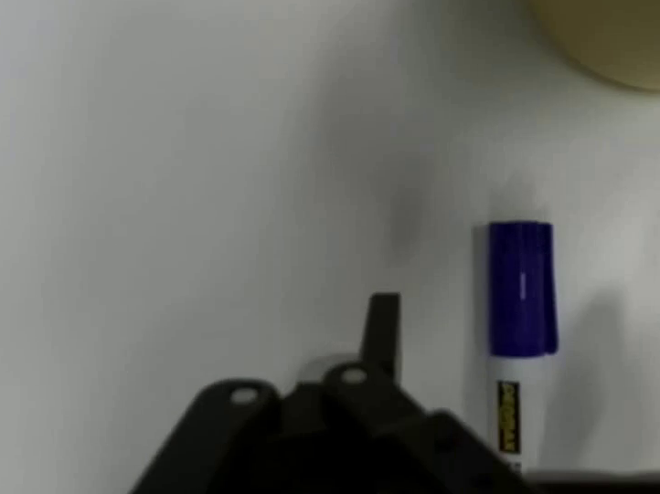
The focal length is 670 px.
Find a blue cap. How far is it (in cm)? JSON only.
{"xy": [523, 307], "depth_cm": 18.4}
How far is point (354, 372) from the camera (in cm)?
12.2
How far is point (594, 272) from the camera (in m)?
0.20
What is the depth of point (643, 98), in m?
0.20
